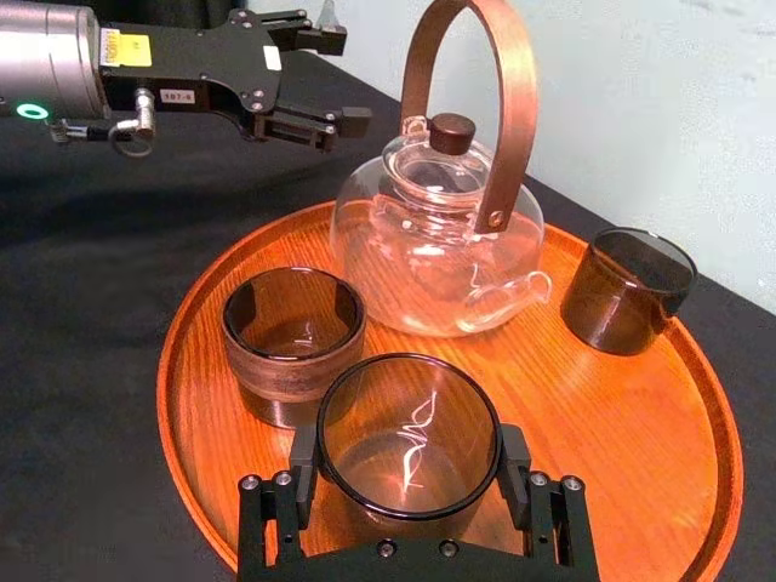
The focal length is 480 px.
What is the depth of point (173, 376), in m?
0.271
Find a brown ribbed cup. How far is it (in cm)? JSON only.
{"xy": [295, 320], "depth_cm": 28.5}
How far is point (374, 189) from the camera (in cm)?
29.2
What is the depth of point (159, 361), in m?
0.284
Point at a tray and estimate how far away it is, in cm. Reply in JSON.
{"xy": [643, 424], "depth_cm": 27.5}
